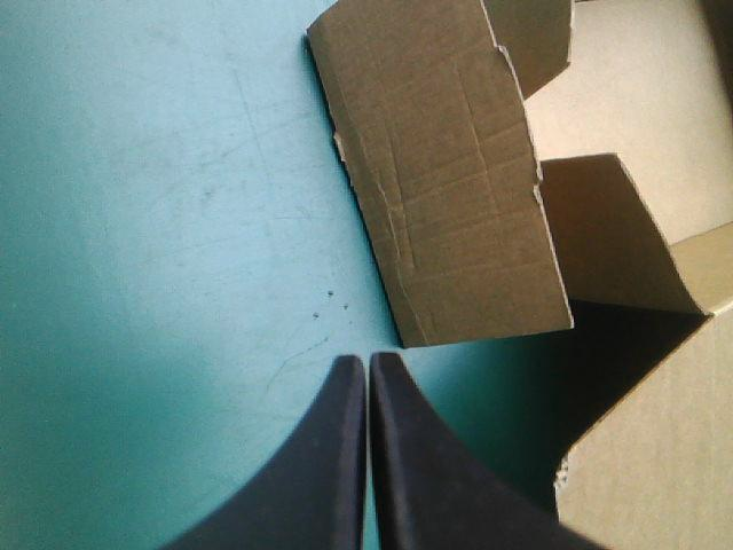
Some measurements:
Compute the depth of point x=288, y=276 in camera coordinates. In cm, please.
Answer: 28.7
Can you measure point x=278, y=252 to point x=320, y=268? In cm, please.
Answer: 2.3
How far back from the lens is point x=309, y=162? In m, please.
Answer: 0.303
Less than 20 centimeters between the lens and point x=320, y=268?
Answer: Nope
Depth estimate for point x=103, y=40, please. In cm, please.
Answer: 27.4
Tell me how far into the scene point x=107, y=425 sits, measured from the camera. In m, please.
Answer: 0.245
